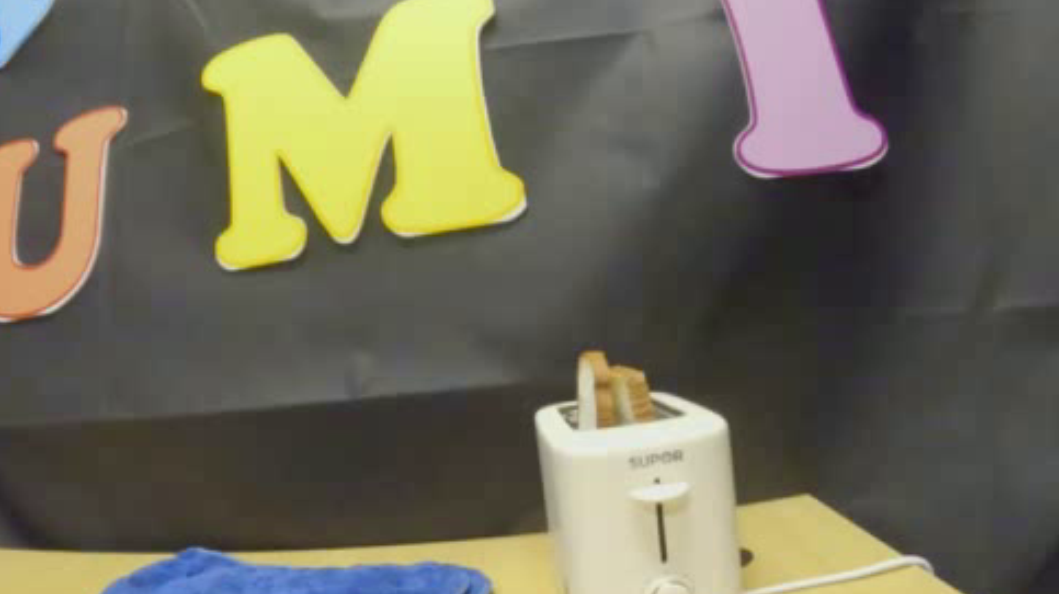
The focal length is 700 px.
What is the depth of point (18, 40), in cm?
80.1
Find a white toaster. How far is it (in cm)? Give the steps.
Position in the image: (634, 476)
Opposite edges: (550, 524), (733, 505)
Size in the image = sqrt((733 - 550)^2 + (524 - 505)^2) = 184 px
Real size ≈ 12.2 cm
Depth = focal length * real size / size in the image = 700 * 12.2 / 184 = 46.4 cm
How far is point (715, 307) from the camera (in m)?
0.64
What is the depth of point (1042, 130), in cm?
52.5
